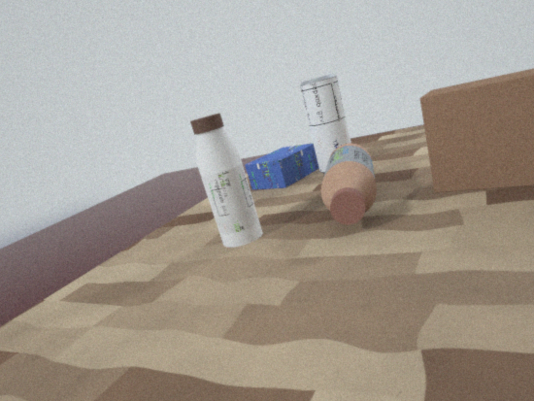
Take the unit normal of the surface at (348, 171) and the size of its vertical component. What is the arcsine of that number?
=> 65 degrees
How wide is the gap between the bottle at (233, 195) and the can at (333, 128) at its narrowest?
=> 18.8 cm
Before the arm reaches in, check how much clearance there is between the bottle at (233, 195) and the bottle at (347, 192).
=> 7.0 cm
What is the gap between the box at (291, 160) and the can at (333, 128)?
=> 1.6 cm
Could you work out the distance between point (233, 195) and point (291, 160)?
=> 21.6 cm
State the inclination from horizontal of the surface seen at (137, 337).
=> 0 degrees
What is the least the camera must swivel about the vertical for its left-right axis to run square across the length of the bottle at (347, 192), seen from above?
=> 16 degrees
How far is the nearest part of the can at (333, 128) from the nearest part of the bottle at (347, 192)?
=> 7.8 cm
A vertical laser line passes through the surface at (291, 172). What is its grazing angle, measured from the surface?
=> 0 degrees
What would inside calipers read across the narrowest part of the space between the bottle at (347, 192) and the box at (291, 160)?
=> 9.3 cm
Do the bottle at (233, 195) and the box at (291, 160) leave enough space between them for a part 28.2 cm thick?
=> no
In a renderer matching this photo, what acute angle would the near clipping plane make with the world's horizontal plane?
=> 75 degrees
